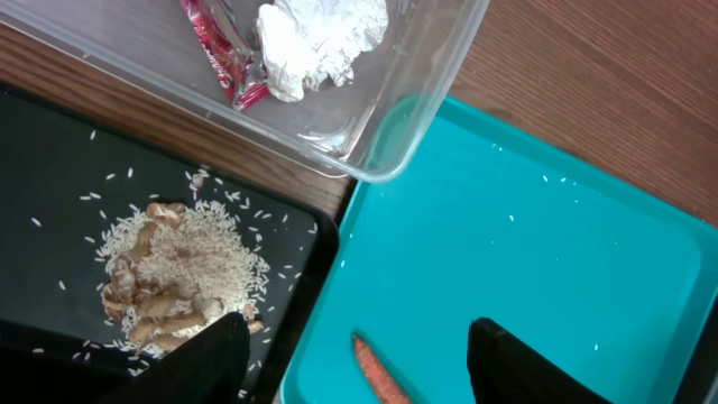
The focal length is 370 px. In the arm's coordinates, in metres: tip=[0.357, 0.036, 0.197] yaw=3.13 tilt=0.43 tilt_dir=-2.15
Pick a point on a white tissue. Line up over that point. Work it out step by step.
White tissue: pixel (318, 33)
Going straight down, the gripper lands at: (298, 221)
Offset right in the image ≈ 0.011 m
Offset up in the image ≈ 0.133 m
Image right, in the arm's axes = (cos(yaw), sin(yaw)) = (cos(3.13), sin(3.13)) = (-1.000, 0.012)
Image up, in the arm's axes = (-sin(yaw), cos(yaw)) = (-0.012, -1.000)
Move = offset right × image right + offset up × image up = 0.011 × (-1.000, 0.012) + 0.133 × (-0.012, -1.000) = (-0.013, -0.133) m
Target = tip + move = (0.357, 0.036) + (-0.013, -0.133) = (0.344, -0.097) m
Distance to move = √((-0.013)² + (-0.133)²) = 0.134 m
Lined up before moving (within 0.02 m)? 0.134 ≥ 0.02, so no
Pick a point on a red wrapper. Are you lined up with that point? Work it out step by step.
Red wrapper: pixel (213, 26)
Going straight down, the gripper lands at: (298, 221)
Offset right in the image ≈ -0.055 m
Offset up in the image ≈ 0.130 m
Image right, in the arm's axes = (cos(yaw), sin(yaw)) = (cos(3.13), sin(3.13)) = (-1.000, 0.012)
Image up, in the arm's axes = (-sin(yaw), cos(yaw)) = (-0.012, -1.000)
Move = offset right × image right + offset up × image up = -0.055 × (-1.000, 0.012) + 0.130 × (-0.012, -1.000) = (0.053, -0.131) m
Target = tip + move = (0.357, 0.036) + (0.053, -0.131) = (0.410, -0.095) m
Distance to move = √(0.053² + (-0.131)²) = 0.141 m
Lined up (within 0.02 m)? 0.141 ≥ 0.02, so no
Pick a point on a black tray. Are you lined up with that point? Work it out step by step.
Black tray: pixel (56, 163)
Going straight down, the gripper lands at: (298, 221)
Offset right in the image ≈ -0.162 m
Offset up in the image ≈ 0.043 m
Image right, in the arm's axes = (cos(yaw), sin(yaw)) = (cos(3.13), sin(3.13)) = (-1.000, 0.012)
Image up, in the arm's axes = (-sin(yaw), cos(yaw)) = (-0.012, -1.000)
Move = offset right × image right + offset up × image up = -0.162 × (-1.000, 0.012) + 0.043 × (-0.012, -1.000) = (0.161, -0.045) m
Target = tip + move = (0.357, 0.036) + (0.161, -0.045) = (0.518, -0.009) m
Distance to move = √(0.161² + (-0.045)²) = 0.167 m
Lined up (within 0.02 m)? 0.167 ≥ 0.02, so no
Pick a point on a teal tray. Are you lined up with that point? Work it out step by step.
Teal tray: pixel (507, 236)
Going straight down, the gripper lands at: (298, 221)
Offset right in the image ≈ 0.189 m
Offset up in the image ≈ -0.019 m
Image right, in the arm's axes = (cos(yaw), sin(yaw)) = (cos(3.13), sin(3.13)) = (-1.000, 0.012)
Image up, in the arm's axes = (-sin(yaw), cos(yaw)) = (-0.012, -1.000)
Move = offset right × image right + offset up × image up = 0.189 × (-1.000, 0.012) + (-0.019) × (-0.012, -1.000) = (-0.189, 0.021) m
Target = tip + move = (0.357, 0.036) + (-0.189, 0.021) = (0.168, 0.057) m
Distance to move = √((-0.189)² + 0.021²) = 0.190 m
Lined up (within 0.02 m)? 0.190 ≥ 0.02, so no
